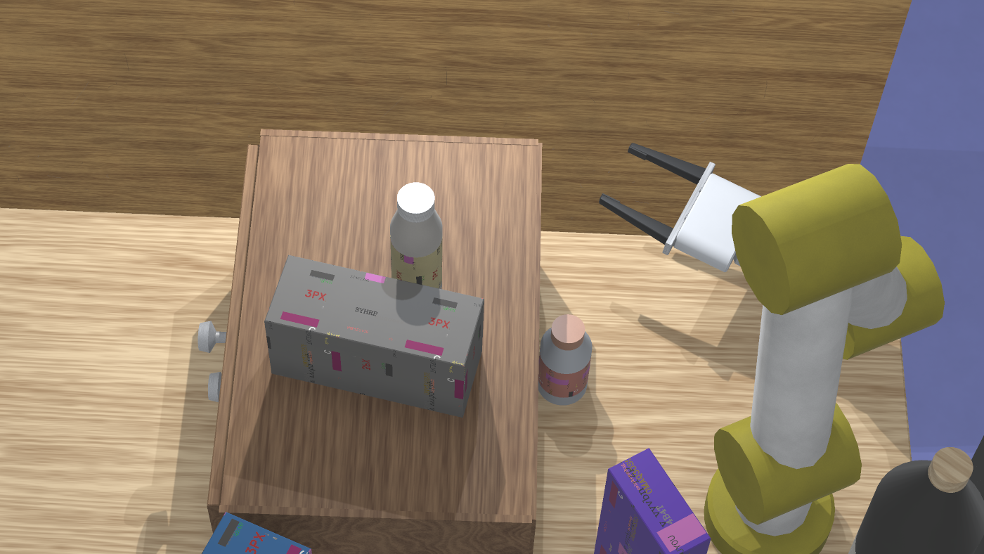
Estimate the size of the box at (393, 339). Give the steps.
True size ≈ 17.6 cm
Edge pixels: (268, 310), (479, 359)
Size in pixels = √((479 − 268)² + (359 − 310)²) = 217 px
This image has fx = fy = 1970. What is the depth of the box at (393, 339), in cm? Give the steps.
Distance = focal length × true size ÷ size in pixels = 1970 × 17.6 ÷ 217 = 159.8 cm
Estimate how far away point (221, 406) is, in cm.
162.5
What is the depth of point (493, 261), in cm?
169.6
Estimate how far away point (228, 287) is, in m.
1.892
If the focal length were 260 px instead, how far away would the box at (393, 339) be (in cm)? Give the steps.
Distance = focal length × true size ÷ size in pixels = 260 × 17.6 ÷ 217 = 21.1 cm
